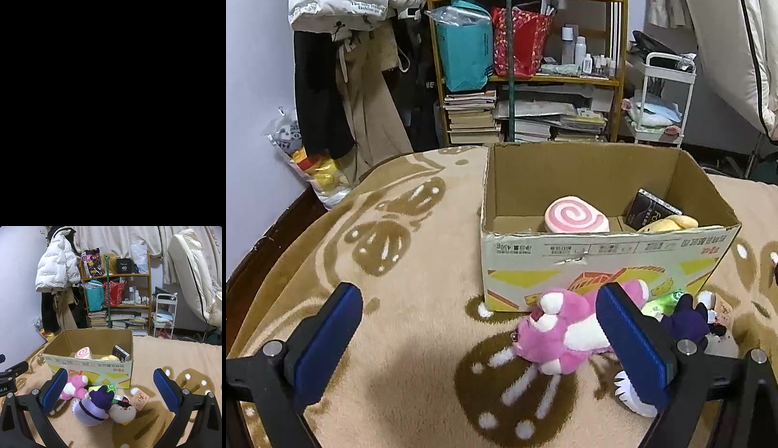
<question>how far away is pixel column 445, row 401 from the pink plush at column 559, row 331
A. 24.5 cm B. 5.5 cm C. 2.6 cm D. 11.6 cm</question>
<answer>D</answer>
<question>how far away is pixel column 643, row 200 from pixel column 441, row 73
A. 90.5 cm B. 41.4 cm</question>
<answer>A</answer>
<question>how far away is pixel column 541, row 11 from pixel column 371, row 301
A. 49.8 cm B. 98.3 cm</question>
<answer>B</answer>
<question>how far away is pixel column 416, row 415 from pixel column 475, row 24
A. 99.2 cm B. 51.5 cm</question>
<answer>A</answer>
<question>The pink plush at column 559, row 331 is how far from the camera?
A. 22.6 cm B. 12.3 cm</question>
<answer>A</answer>
